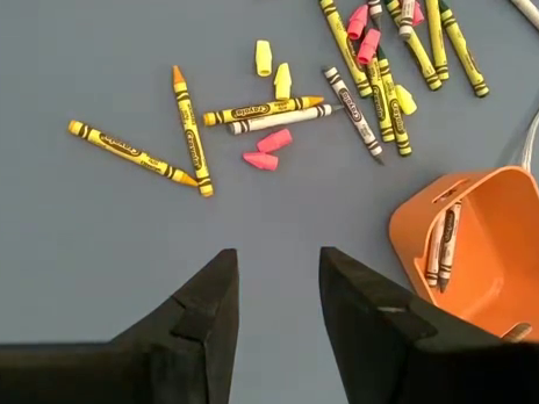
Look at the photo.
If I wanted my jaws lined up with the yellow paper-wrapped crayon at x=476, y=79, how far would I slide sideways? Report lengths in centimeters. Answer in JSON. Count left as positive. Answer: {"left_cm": -18.3}
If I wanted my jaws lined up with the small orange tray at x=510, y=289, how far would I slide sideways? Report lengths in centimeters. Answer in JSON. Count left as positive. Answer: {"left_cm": -23.5}
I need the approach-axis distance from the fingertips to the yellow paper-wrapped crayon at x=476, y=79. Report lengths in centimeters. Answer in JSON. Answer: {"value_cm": 23.6}
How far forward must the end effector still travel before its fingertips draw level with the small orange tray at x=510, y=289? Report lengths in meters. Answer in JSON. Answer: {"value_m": 0.203}
